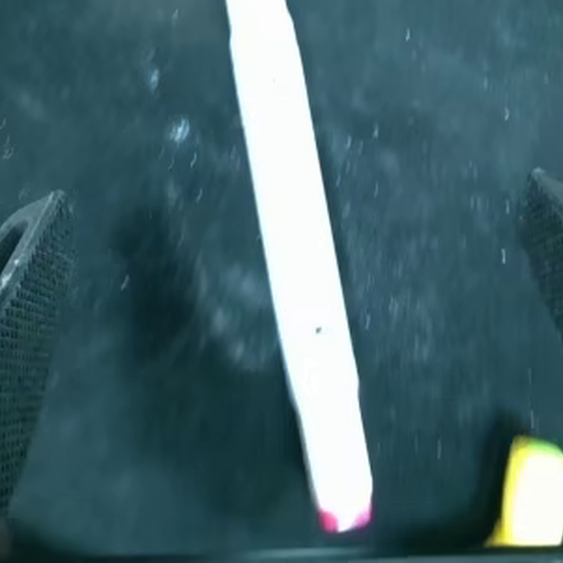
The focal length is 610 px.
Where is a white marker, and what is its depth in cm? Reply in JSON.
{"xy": [268, 70], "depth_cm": 15.3}
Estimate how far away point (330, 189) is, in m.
0.16
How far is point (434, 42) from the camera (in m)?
0.17
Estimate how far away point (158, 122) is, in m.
0.16
